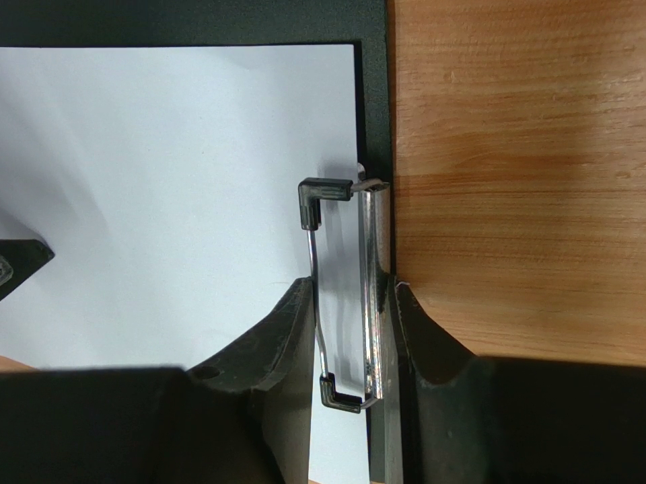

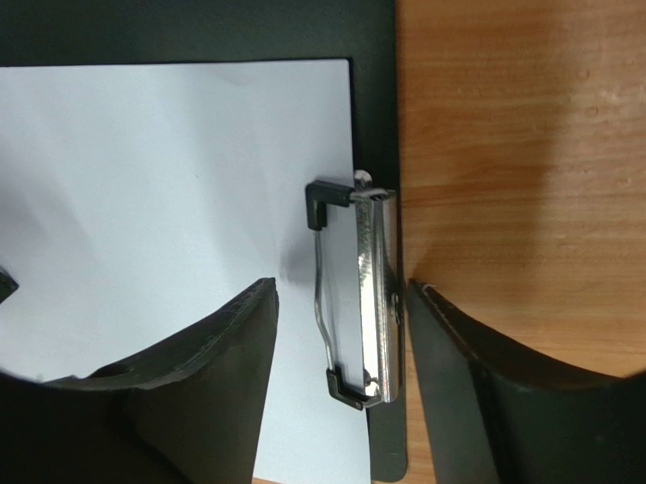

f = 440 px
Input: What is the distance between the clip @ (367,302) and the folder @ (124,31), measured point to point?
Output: 0.115 m
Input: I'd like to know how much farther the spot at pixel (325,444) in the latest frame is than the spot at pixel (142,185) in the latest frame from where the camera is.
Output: 0.043 m
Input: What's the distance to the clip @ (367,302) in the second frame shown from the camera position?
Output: 0.145 m
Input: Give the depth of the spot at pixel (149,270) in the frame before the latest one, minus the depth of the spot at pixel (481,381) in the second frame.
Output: 0.132 m
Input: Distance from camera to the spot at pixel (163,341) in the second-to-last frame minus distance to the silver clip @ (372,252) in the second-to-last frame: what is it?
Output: 0.094 m
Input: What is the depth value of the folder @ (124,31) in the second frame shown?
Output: 0.136 m
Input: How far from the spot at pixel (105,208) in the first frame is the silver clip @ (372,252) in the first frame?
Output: 0.129 m
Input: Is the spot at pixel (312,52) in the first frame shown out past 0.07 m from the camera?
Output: yep
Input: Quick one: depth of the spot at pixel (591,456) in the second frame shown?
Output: 0.046 m
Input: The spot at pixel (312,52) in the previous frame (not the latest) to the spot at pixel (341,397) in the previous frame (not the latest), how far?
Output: 0.128 m
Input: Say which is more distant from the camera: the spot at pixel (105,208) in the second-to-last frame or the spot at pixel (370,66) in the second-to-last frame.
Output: the spot at pixel (105,208) in the second-to-last frame
